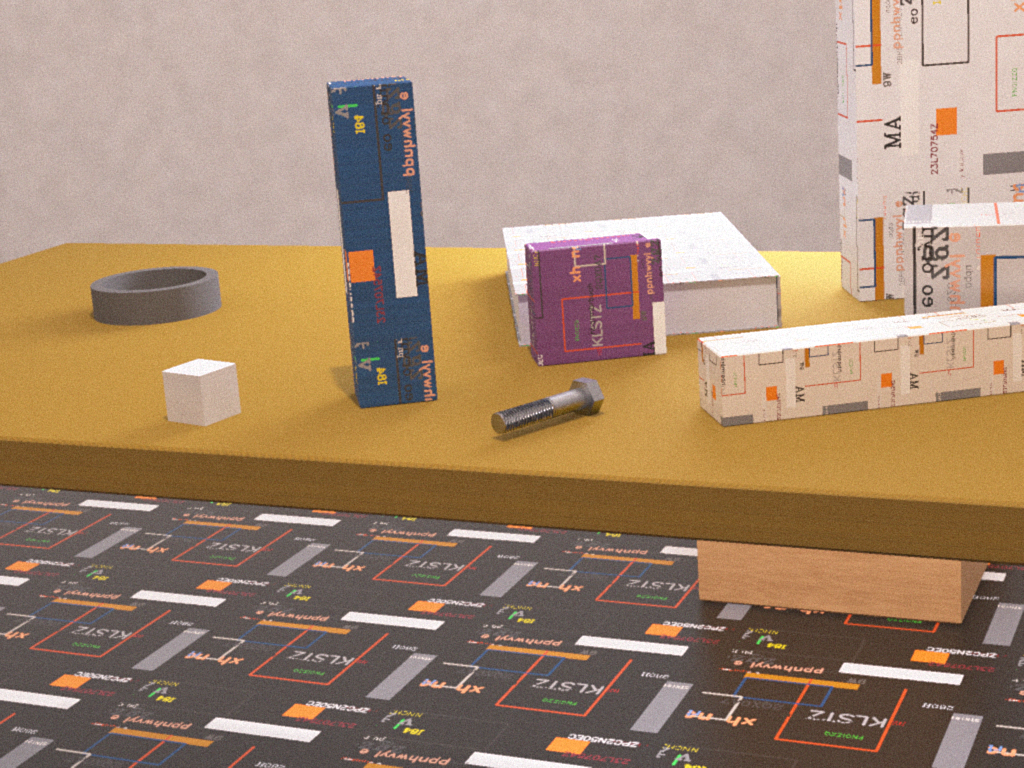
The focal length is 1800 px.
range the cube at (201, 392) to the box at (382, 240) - 0.132 metres
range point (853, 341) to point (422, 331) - 0.242 metres
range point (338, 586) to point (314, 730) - 0.480 metres
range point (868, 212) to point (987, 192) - 0.080 metres
